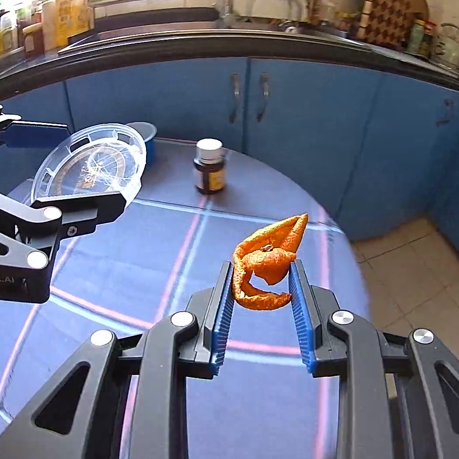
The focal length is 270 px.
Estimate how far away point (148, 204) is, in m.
0.34
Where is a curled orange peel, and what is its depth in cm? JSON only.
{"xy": [269, 261], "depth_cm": 11.8}
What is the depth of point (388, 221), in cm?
111.6
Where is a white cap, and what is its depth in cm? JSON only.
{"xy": [209, 148], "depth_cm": 33.2}
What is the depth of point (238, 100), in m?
0.54
